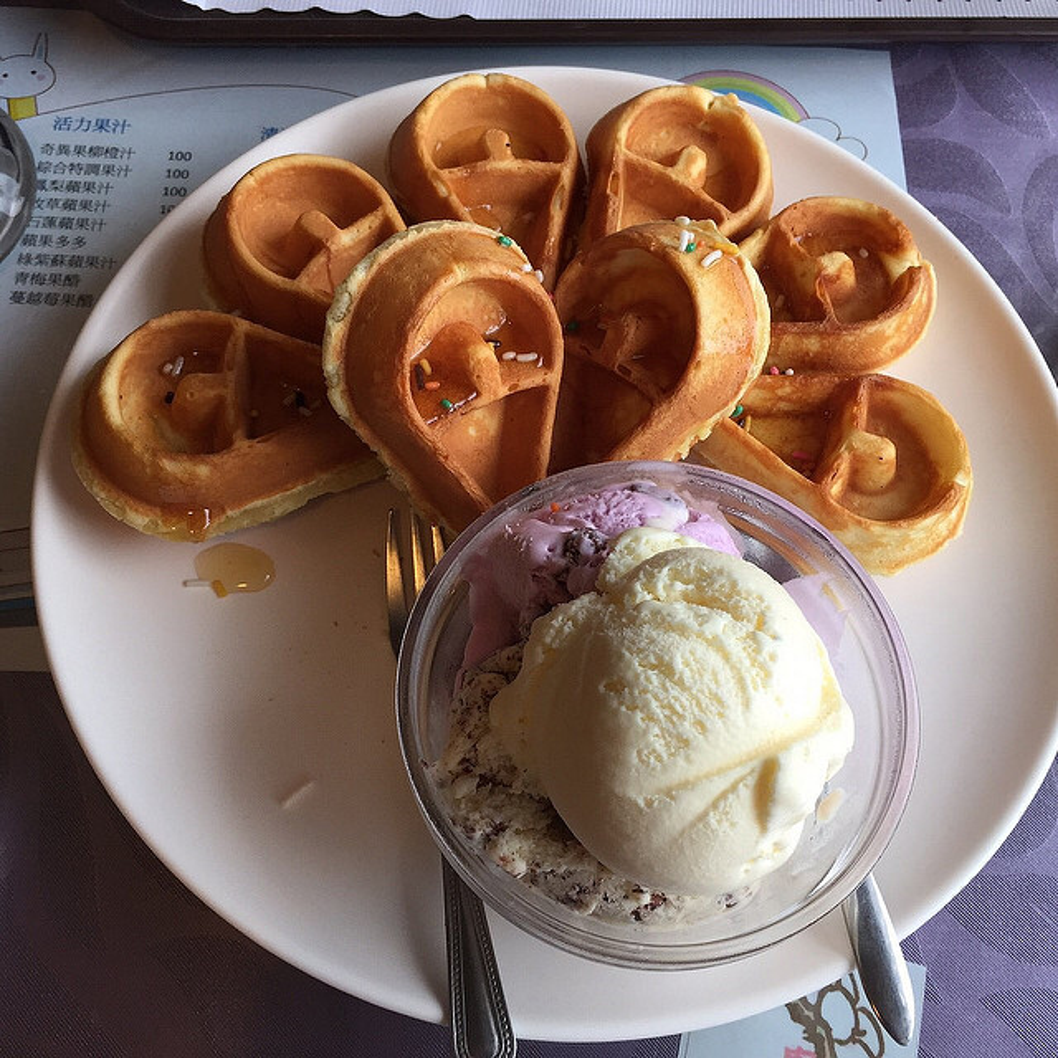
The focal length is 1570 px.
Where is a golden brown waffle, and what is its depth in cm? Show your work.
Location: (212, 428)
Edges: (76, 422), (367, 448)
Size in the image = sqrt((367 - 76)^2 + (448 - 422)^2) = 292 px
Actual size: about 7.5 cm
Depth = focal length * actual size / size in the image = 1570 * 7.5 / 292 = 40.3 cm
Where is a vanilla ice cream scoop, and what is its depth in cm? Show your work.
Location: (676, 714)
Edges: (610, 556), (749, 883)
Size in the image = sqrt((749 - 610)^2 + (883 - 556)^2) = 355 px
Actual size: about 7.7 cm
Depth = focal length * actual size / size in the image = 1570 * 7.7 / 355 = 34.1 cm
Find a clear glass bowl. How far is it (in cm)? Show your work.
Location: (819, 845)
Edges: (397, 671), (913, 771)
Size in the image = sqrt((913 - 397)^2 + (771 - 671)^2) = 526 px
Actual size: about 12.7 cm
Depth = focal length * actual size / size in the image = 1570 * 12.7 / 526 = 37.9 cm
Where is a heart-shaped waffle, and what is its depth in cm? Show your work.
Location: (447, 364)
Edges: (420, 225), (476, 516)
Size in the image = sqrt((476 - 420)^2 + (516 - 225)^2) = 296 px
Actual size: about 7.4 cm
Depth = focal length * actual size / size in the image = 1570 * 7.4 / 296 = 39.2 cm
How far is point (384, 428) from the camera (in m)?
0.388
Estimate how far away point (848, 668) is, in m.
0.386
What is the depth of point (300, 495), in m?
0.410
